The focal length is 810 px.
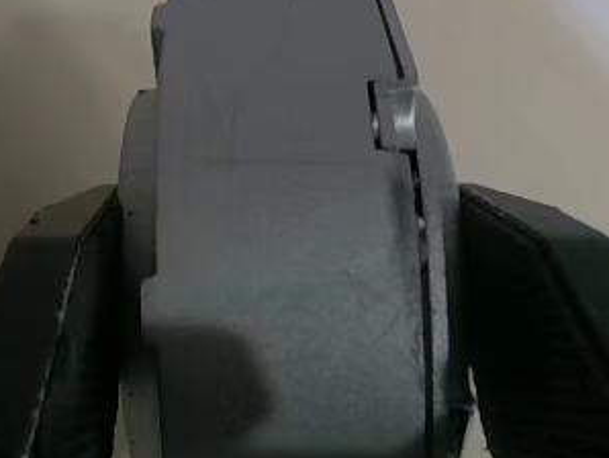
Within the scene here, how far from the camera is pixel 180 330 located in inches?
3.05

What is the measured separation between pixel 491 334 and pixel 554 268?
0.51 inches

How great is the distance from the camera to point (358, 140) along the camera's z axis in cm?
8.6

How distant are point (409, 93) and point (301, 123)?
0.042 feet

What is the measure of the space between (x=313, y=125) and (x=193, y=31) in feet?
0.071

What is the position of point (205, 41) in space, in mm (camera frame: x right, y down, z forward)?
(-12, -22, 95)

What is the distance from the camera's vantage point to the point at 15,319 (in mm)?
68

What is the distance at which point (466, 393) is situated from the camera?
0.082m

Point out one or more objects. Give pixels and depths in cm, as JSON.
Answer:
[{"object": "lid", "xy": [422, 264], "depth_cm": 8.1}]

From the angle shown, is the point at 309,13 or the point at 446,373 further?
the point at 309,13

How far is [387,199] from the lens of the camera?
0.272 feet

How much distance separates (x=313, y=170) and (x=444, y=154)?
1.8 centimetres

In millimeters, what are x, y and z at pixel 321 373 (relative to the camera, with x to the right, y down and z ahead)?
(2, 14, 78)

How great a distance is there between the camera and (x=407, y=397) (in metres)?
0.077

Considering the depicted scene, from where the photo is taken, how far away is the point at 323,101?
9.0 cm

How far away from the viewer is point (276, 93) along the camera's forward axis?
90 mm
